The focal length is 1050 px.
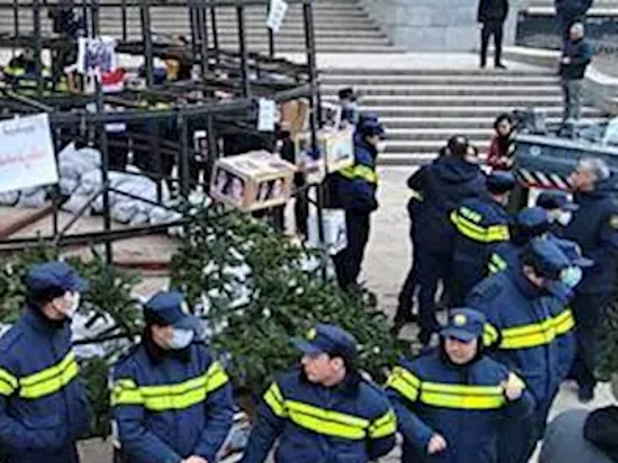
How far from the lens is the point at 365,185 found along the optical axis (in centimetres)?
979

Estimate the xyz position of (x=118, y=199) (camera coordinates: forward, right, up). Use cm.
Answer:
(863, -158, 26)

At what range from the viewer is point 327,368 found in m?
4.72

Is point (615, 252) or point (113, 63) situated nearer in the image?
point (113, 63)

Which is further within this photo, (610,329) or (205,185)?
(610,329)

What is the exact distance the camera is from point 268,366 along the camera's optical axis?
19.2 feet

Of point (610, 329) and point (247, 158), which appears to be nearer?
point (247, 158)

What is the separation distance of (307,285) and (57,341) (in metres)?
1.99

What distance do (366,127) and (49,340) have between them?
5829 millimetres

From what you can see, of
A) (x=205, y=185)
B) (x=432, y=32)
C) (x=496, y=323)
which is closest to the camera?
(x=496, y=323)

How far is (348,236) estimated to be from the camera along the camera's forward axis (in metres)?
9.83

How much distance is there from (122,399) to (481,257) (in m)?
4.40

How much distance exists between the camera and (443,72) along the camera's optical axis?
1908cm

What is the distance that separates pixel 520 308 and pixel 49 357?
2.58 m

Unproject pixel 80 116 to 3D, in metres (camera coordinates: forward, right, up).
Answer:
(5.52, -1.22, 0.61)

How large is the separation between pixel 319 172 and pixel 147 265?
145 cm

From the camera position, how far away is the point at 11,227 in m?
7.88

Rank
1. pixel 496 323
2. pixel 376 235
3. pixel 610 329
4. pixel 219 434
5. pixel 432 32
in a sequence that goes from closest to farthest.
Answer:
1. pixel 219 434
2. pixel 496 323
3. pixel 610 329
4. pixel 376 235
5. pixel 432 32

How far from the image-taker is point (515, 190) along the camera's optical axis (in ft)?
29.9

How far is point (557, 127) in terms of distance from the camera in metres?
11.2

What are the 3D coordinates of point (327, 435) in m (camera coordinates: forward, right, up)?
(4.76, 0.06, -0.88)

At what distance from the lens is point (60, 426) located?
4721mm

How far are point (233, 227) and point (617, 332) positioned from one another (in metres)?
3.86
